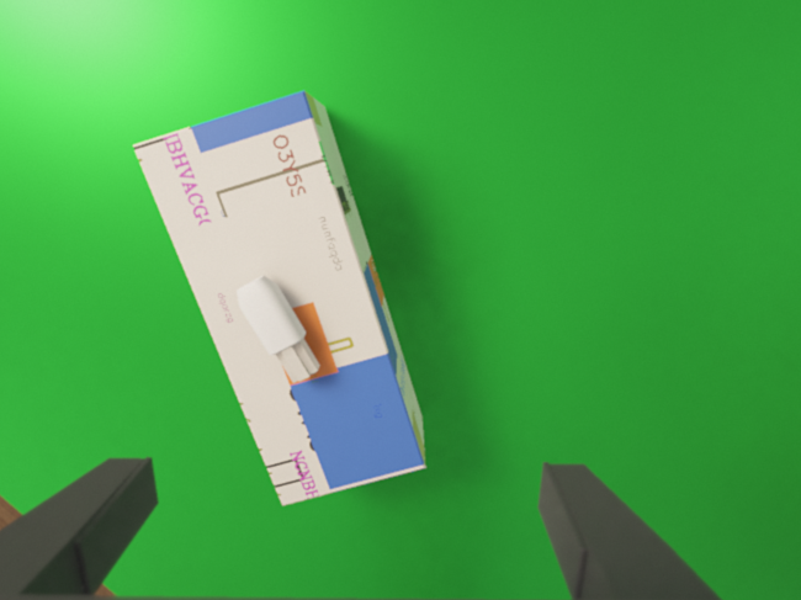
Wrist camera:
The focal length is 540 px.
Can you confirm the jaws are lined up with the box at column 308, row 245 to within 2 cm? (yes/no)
no
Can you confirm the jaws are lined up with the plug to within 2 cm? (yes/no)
no
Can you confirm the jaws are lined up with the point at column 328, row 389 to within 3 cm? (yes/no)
no
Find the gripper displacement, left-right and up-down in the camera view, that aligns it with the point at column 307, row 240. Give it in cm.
2.9 cm left, then 2.7 cm up
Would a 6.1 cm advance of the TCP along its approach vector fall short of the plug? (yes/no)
yes
